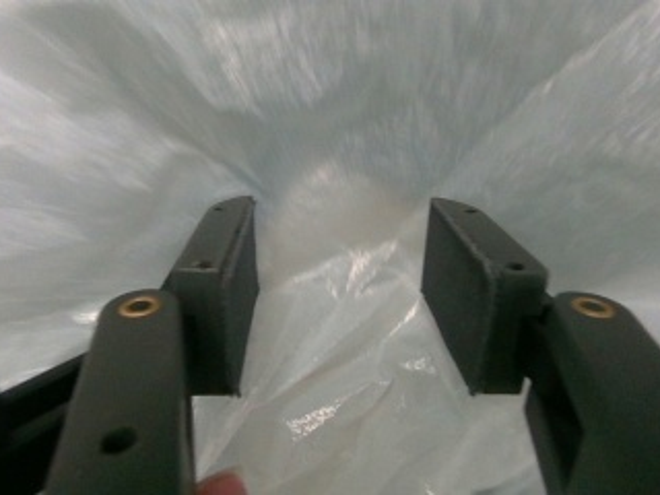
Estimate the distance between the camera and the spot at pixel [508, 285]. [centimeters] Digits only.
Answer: 7.9
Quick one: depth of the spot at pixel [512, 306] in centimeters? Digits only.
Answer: 8.0
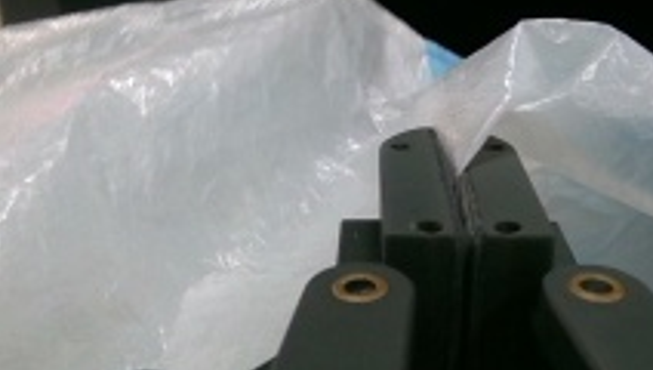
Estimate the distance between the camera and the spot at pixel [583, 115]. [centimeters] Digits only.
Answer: 12.6
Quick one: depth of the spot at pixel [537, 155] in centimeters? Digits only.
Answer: 12.9
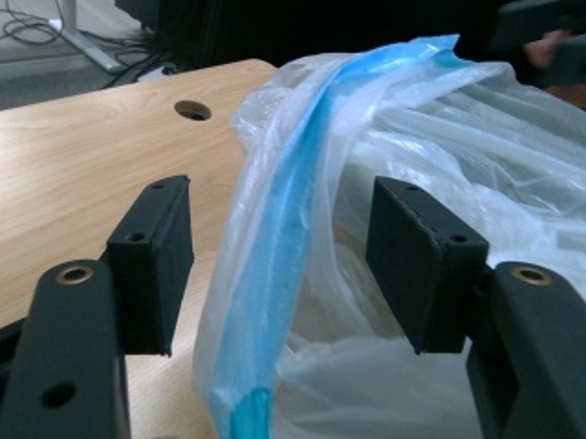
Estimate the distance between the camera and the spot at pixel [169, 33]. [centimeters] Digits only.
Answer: 188.4
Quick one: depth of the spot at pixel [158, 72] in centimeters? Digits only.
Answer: 184.7
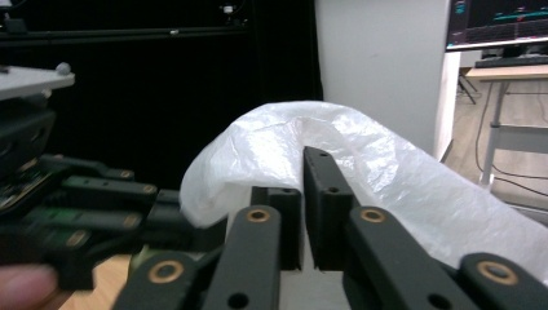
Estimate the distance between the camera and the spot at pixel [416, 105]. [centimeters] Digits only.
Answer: 164.5
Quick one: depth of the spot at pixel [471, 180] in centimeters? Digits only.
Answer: 177.6
